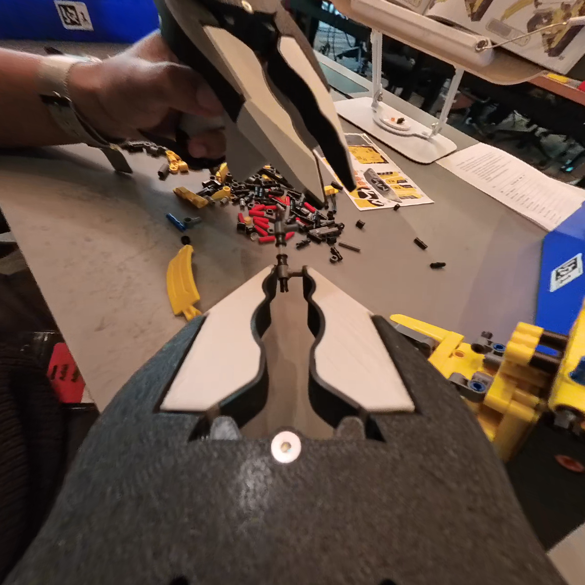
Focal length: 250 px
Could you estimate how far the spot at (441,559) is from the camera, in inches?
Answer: about 1.5 inches
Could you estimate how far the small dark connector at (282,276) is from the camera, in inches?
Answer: about 5.8 inches
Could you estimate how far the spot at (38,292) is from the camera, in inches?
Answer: about 10.5 inches
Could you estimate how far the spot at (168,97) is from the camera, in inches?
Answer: about 6.1 inches
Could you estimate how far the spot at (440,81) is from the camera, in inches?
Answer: about 62.3 inches
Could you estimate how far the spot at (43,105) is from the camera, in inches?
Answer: about 7.6 inches
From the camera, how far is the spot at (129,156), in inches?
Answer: about 10.6 inches
